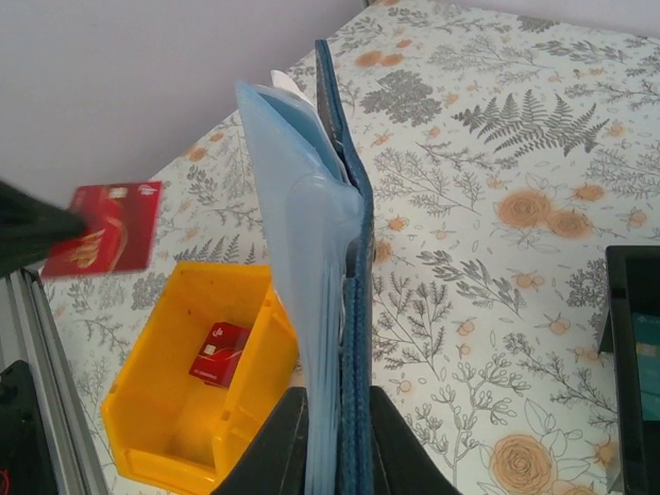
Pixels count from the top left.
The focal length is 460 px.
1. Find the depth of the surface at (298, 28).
29.6 in
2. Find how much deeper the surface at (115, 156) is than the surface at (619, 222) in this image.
12.1 in
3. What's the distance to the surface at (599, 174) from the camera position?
16.1 in
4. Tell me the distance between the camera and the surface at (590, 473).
11.1 in
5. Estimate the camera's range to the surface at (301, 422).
3.0 in
